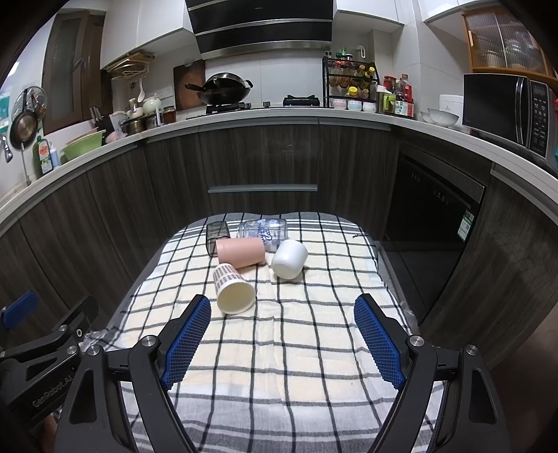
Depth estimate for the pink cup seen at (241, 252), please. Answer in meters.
Close to 0.460 m.
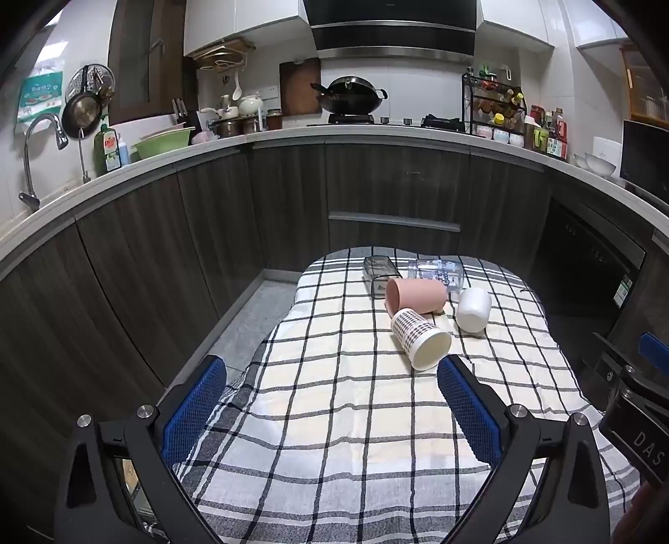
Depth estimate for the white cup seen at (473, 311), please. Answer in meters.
Close to 0.397 m.
